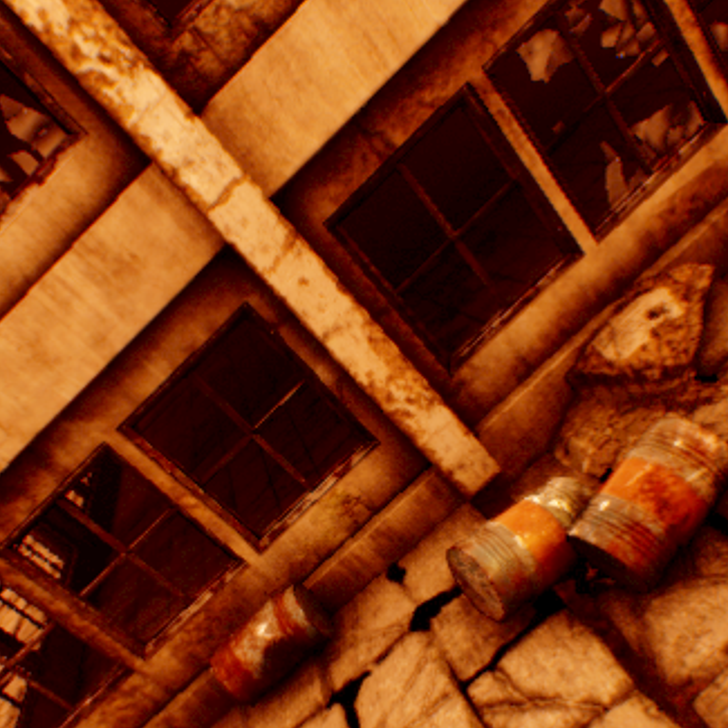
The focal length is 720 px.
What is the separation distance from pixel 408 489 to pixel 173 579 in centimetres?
357

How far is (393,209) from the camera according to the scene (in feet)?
43.1

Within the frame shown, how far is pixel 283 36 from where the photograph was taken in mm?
4925

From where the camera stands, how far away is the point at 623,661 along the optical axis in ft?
13.0

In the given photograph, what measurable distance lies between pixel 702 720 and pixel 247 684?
3267 mm

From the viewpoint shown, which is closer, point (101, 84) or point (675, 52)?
point (101, 84)

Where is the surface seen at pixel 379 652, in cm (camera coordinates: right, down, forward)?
(11, 218, 511)

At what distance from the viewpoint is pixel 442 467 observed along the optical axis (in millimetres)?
5771

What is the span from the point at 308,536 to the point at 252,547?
48cm

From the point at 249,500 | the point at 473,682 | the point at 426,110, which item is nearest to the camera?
the point at 473,682

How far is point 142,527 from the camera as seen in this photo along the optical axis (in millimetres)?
10236

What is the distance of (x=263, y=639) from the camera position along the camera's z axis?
5.28 metres

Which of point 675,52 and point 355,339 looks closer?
point 355,339

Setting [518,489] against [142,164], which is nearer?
[142,164]

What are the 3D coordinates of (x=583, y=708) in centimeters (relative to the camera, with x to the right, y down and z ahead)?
(118, 186, 367)

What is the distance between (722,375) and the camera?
517 cm

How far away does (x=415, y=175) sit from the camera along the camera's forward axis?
13.1 meters

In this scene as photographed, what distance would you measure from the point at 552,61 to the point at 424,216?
3.67m

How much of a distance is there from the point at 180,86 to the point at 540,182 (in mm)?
2635

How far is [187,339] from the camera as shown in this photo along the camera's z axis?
527 centimetres

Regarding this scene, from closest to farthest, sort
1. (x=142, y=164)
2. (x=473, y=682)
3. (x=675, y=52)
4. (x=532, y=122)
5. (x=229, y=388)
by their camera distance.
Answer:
(x=473, y=682)
(x=142, y=164)
(x=675, y=52)
(x=532, y=122)
(x=229, y=388)

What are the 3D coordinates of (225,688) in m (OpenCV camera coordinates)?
(-1.22, 2.84, 5.82)

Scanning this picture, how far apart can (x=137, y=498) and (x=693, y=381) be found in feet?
29.9
